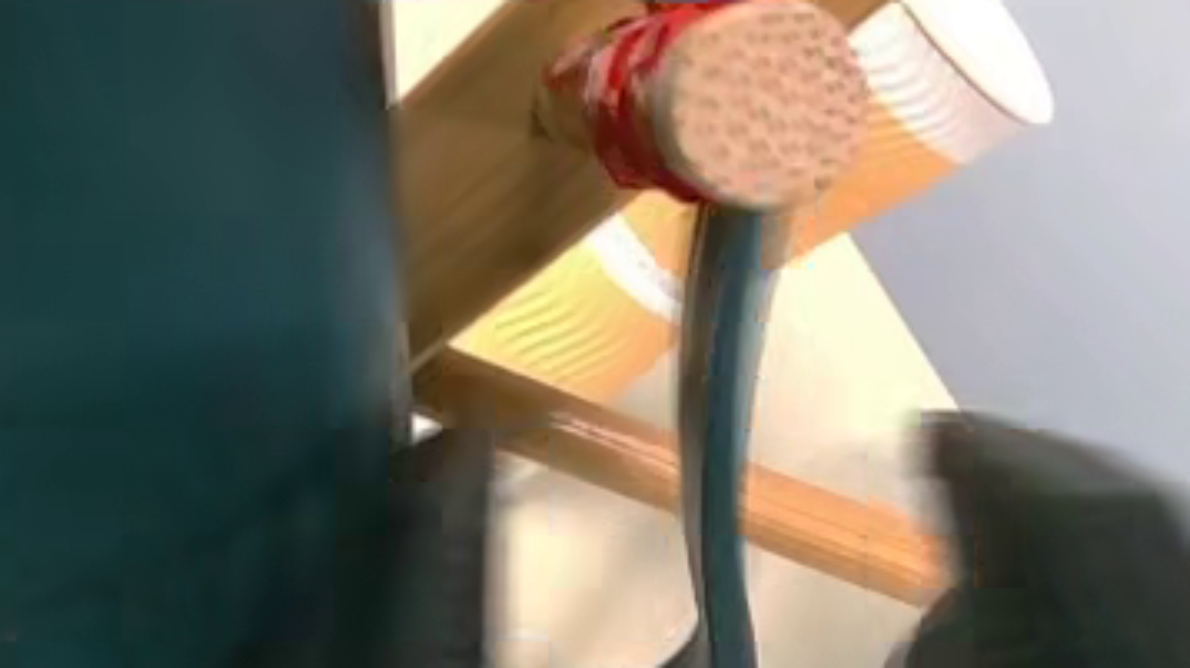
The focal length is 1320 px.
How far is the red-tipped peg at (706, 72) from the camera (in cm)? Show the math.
Actual size: about 1.2 cm
Endpoints: (706, 1), (706, 204)
Size in pixels = 204 - 1 = 203 px
Depth = focal length * actual size / size in pixels = 1320 * 1.2 / 203 = 7.8 cm
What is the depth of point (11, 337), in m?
0.067
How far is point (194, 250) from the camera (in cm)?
7.2
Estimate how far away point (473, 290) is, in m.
0.143
